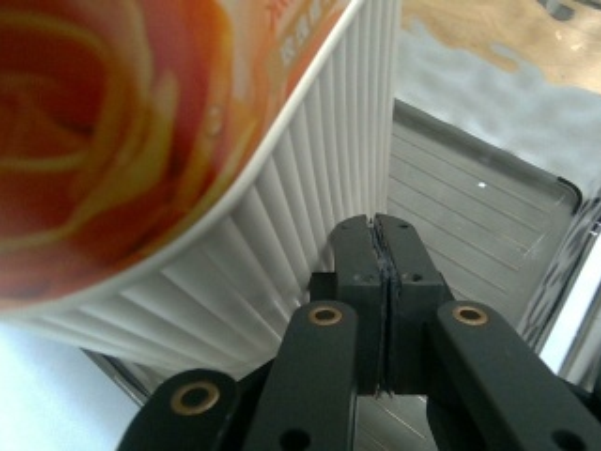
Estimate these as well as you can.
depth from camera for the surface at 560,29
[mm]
about 124 mm
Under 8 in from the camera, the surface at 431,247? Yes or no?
yes
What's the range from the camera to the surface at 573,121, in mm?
about 144 mm
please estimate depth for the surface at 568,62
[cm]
about 12.9 cm
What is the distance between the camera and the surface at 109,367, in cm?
about 16.0 cm
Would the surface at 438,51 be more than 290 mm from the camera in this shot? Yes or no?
no
